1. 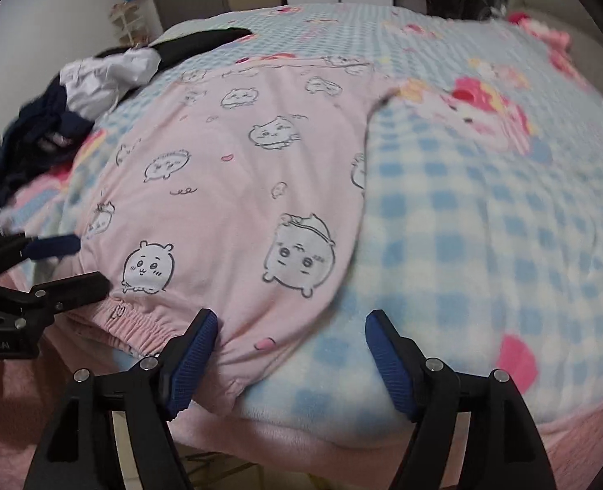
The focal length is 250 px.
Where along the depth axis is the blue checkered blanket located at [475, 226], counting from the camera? 11 centimetres.
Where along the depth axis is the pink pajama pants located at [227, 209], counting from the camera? 14 centimetres.
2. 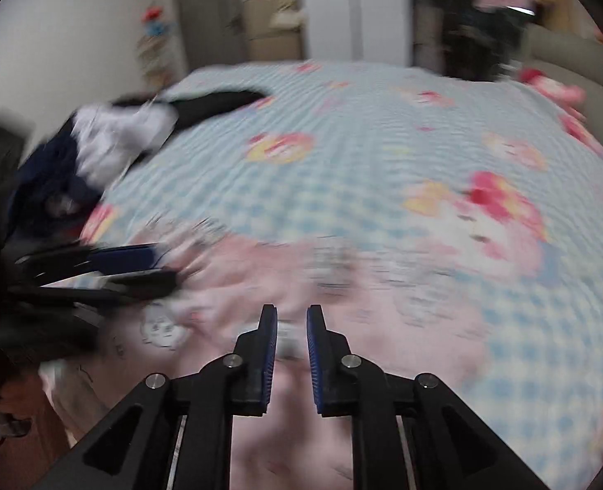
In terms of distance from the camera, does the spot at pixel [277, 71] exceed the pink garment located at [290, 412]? Yes.
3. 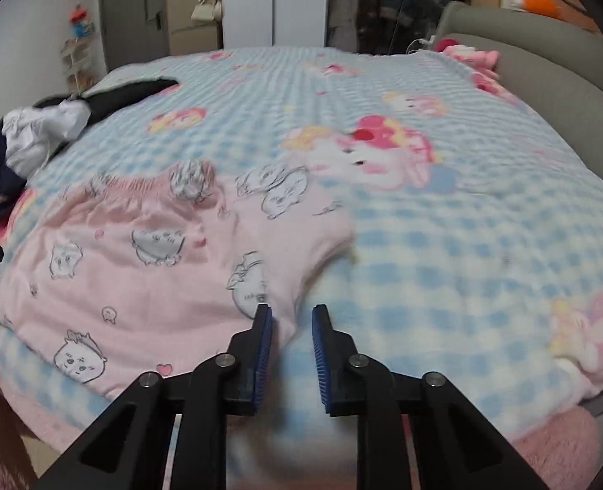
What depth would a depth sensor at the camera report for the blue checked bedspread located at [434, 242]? 16 centimetres.
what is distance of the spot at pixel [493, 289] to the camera 14 centimetres.
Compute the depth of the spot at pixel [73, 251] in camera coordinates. 13 centimetres.
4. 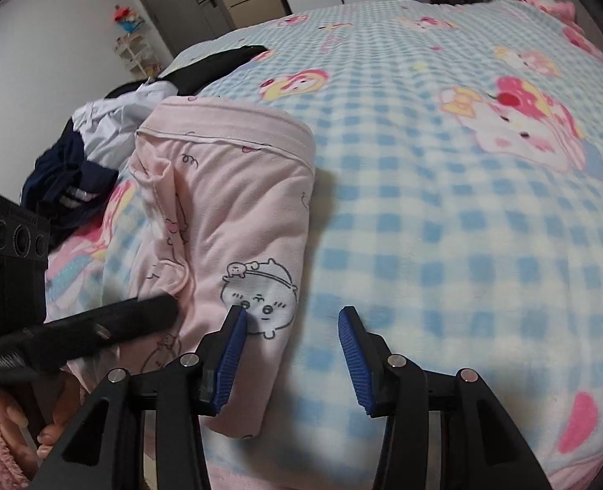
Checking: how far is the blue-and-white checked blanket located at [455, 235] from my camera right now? 12 centimetres.
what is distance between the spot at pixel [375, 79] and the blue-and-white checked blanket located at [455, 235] 25 centimetres.
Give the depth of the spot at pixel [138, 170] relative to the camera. 13 centimetres.
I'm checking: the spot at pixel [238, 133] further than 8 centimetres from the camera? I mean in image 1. Yes.
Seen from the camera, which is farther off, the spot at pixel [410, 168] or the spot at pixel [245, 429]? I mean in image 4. The spot at pixel [410, 168].
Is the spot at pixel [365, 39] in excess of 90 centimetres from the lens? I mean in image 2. Yes.
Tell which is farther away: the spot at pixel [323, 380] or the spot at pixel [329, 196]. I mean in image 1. The spot at pixel [329, 196].
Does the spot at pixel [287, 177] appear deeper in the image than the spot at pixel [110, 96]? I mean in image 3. No.
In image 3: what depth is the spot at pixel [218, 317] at 13 centimetres.
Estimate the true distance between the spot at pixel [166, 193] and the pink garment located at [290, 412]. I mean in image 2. 29 centimetres.
